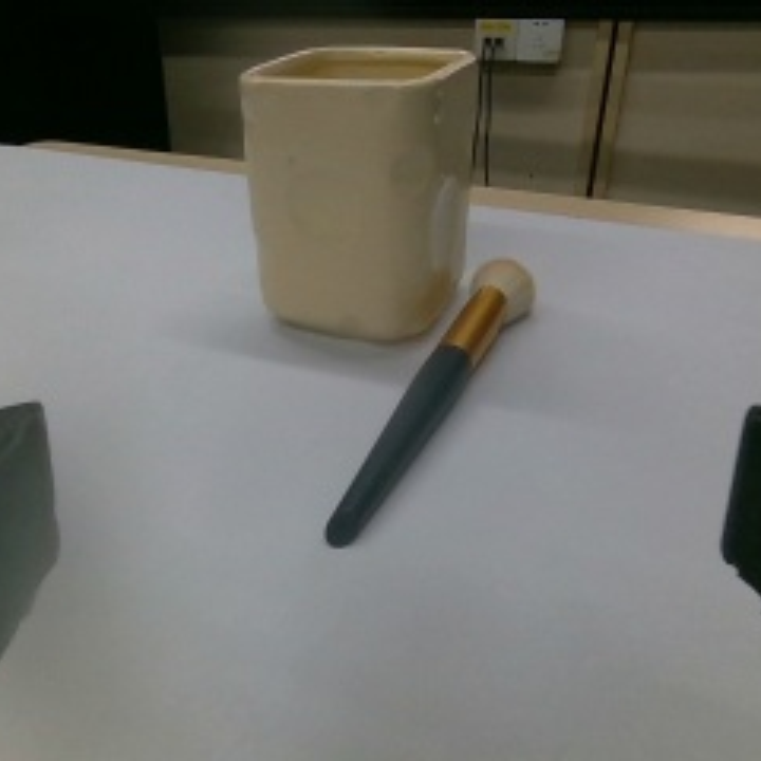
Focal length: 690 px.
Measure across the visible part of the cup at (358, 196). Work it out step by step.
Real size ≈ 13.3 cm
Opposite edges: (358, 49), (358, 337)
Size in pixels = 337 - 49 = 288 px
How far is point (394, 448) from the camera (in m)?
0.23
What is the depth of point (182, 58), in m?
1.68
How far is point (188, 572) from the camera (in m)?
0.20
